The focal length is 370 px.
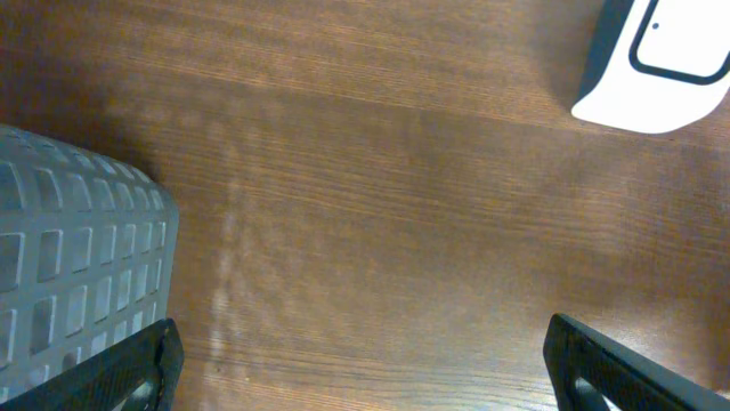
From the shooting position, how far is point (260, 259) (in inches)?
13.92

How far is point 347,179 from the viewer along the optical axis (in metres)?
0.35

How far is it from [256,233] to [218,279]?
58 millimetres

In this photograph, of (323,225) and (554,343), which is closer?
(554,343)

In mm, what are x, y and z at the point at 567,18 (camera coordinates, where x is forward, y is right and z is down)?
(341, 186, -174)

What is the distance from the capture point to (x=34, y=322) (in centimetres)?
17.5

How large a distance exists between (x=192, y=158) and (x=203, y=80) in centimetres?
7.6

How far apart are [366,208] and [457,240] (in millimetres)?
90

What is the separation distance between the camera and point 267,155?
0.35 meters

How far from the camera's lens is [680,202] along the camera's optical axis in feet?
1.11

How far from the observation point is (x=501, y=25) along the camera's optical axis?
0.34m

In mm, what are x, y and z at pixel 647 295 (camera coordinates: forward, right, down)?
(339, 259, 82)

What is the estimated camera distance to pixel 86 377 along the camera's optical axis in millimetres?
66

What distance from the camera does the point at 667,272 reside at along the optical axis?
33.8 cm

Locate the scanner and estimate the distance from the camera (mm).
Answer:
(659, 61), 272 mm

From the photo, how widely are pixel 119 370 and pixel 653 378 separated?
101 millimetres

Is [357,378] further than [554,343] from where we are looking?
Yes

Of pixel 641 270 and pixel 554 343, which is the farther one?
pixel 641 270
